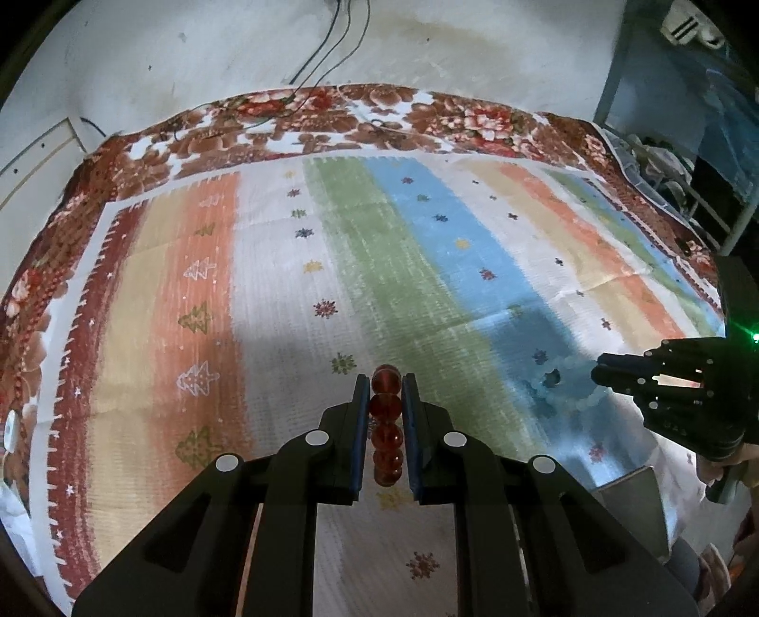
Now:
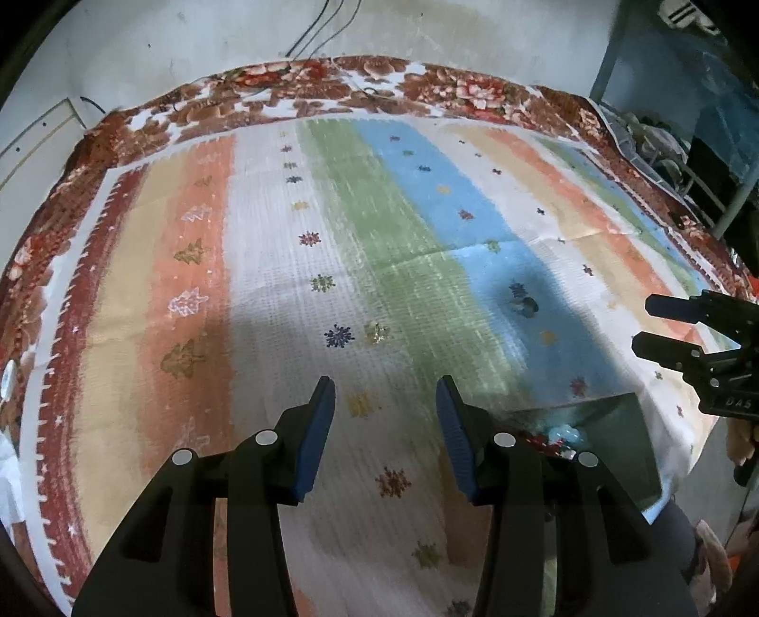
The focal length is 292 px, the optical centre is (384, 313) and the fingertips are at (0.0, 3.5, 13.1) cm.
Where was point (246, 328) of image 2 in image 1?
[264, 414]
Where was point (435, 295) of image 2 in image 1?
[461, 376]
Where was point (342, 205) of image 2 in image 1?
[358, 266]
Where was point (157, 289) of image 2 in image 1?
[162, 359]
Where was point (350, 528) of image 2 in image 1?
[386, 613]
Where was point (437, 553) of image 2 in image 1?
out of view
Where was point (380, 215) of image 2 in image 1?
[399, 278]
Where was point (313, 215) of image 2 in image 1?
[327, 279]
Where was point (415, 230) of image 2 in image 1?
[437, 296]
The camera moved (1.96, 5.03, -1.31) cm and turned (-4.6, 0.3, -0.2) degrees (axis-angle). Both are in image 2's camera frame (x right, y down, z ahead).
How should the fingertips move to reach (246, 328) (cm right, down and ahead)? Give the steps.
Same point in image 1: (264, 414)
Lens distortion: too large to triangulate
Estimated depth ≈ 22.2 cm
Right of the camera ≈ -11.4 cm
Down from the camera ≈ 1.3 cm
From the fingertips = (right, down, depth) − fingertips = (-11.4, 1.3, 22.2) − (0.0, 3.5, 13.1) = (-11.4, -2.2, 9.1) cm
Would closing now pinch that exact spot? no
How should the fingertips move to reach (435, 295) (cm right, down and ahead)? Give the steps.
Same point in image 1: (461, 376)
Lens distortion: small
Without the rotation = (461, 376) rotated by (4.6, -0.3, 0.2) degrees = (458, 352)
Parallax in y = 352 − 295 = 57 px
Pixels from centre = 352 − 313 = 39 px
Depth = (focal length × move down − pixels from centre × move ahead) / parallax = (292 × 5.03 − 39 × (-1.31)) / 57 = (1468.76 − (-51.09)) / 57 = 1519.85 / 57 = 26.7 cm
Right of the camera = (x − centre x) × depth / focal length = (435 − 384) × 26.7 / 292 = 4.7 cm
Down from the camera = (y − centre y) × depth / focal length = (295 − 313) × 26.7 / 292 = -1.6 cm
From the fingertips = (right, down, depth) − fingertips = (4.7, -1.6, 26.7) − (0.0, 3.5, 13.1) = (4.7, -5.1, 13.6) cm
Would closing now pinch that exact spot? no
